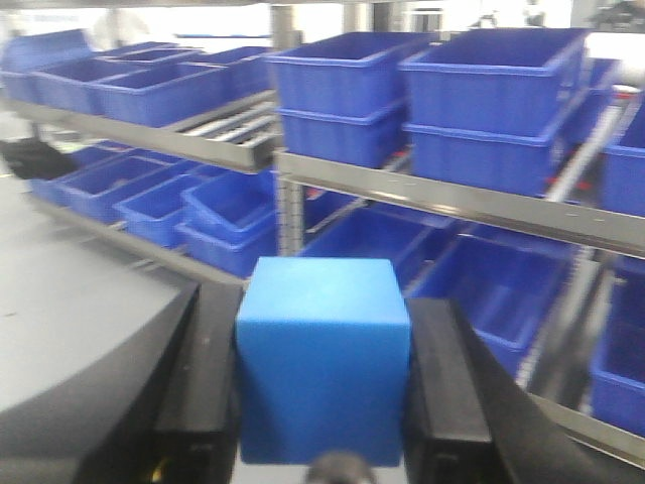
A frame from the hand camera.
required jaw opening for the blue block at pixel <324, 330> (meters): 0.03
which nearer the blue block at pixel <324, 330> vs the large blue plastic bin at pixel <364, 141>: blue block
